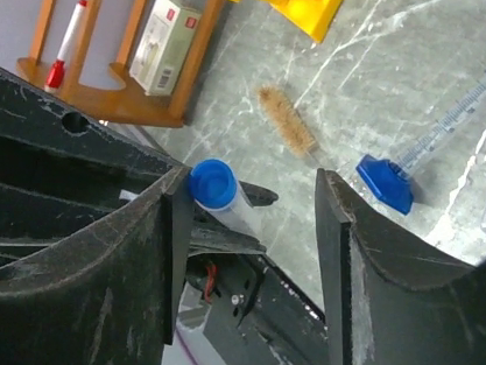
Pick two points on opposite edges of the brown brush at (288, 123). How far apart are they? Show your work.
Actual size ~ 8.6 cm
Edge pixels: (263, 86), (310, 155)
Size in the image = sqrt((310 - 263)**2 + (155 - 86)**2) = 83 px
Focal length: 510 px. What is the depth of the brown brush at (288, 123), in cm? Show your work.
Depth = focal length * actual size / size in the image = 510 * 8.6 / 83 = 52.8 cm
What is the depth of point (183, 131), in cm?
64.5
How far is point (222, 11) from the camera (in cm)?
60.9
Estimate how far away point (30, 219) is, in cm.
16.4
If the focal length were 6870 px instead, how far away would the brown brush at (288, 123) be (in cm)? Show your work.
Depth = focal length * actual size / size in the image = 6870 * 8.6 / 83 = 711.8 cm
